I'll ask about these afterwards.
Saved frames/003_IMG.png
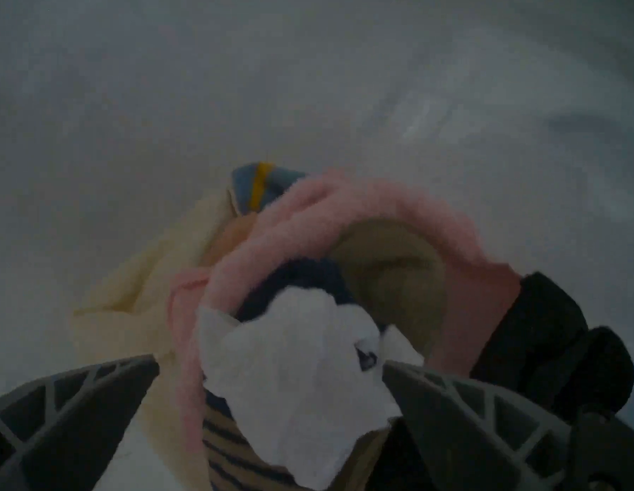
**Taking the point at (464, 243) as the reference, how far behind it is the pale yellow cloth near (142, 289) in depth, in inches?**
It's 2.9 inches farther away.

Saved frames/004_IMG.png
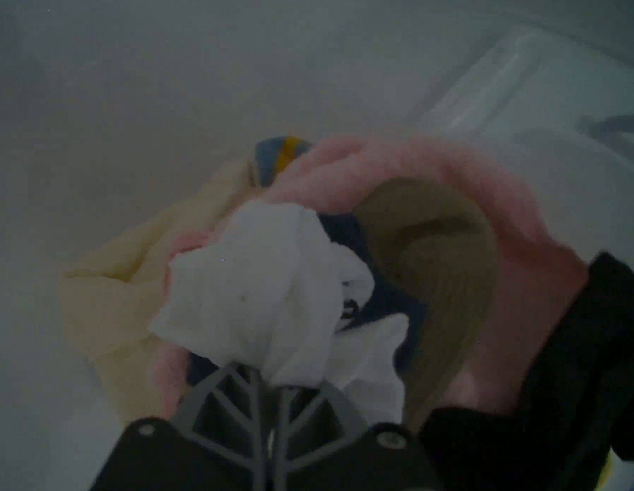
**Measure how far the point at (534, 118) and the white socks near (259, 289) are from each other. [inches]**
13.7 inches or so.

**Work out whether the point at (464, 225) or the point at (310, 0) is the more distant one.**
The point at (310, 0) is more distant.

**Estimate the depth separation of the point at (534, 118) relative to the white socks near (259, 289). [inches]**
8.7 inches.

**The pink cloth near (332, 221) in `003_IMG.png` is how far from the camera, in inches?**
Approximately 7.8 inches.

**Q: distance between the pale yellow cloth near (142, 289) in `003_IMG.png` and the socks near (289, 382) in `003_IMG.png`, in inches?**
Somewhere around 7.7 inches.

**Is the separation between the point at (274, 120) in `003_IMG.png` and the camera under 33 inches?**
Yep

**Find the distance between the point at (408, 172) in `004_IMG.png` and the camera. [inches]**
About 6.8 inches from the camera.

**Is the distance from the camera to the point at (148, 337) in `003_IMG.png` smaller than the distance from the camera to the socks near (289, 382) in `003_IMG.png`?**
Nope

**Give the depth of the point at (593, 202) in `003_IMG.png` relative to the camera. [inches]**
The camera is 11.9 inches from the point at (593, 202) in `003_IMG.png`.

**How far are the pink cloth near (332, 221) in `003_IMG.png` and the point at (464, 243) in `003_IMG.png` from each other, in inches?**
It comes to 3.1 inches.

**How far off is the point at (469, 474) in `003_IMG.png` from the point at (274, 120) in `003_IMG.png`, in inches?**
Around 17.4 inches, point to point.

